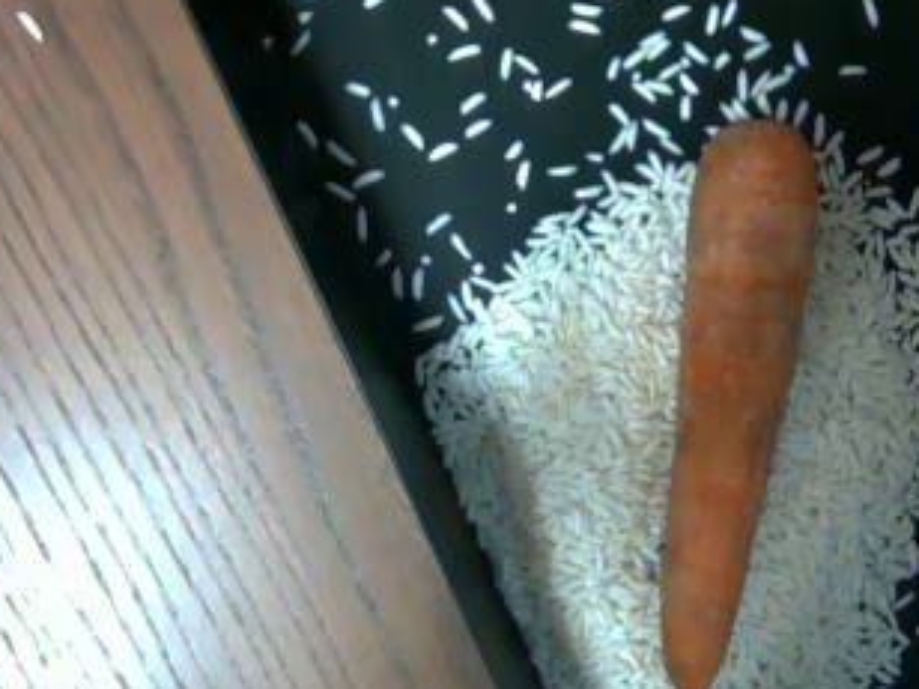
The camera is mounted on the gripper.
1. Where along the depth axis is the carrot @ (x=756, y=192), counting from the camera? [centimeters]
20.0 cm
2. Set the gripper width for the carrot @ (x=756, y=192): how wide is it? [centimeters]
2.3 cm
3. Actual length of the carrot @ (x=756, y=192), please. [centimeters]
12.0 cm
